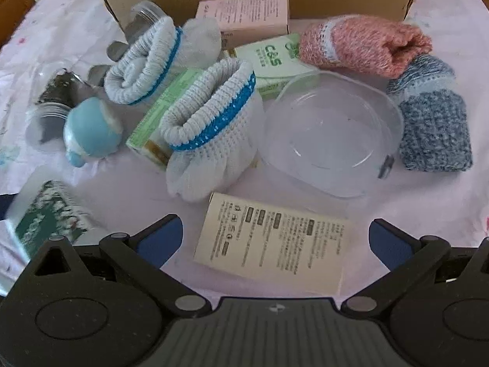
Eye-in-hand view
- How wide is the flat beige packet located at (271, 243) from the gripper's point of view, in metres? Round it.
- Approx. 0.04 metres.
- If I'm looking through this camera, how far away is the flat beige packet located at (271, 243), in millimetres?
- Approx. 143 millimetres.
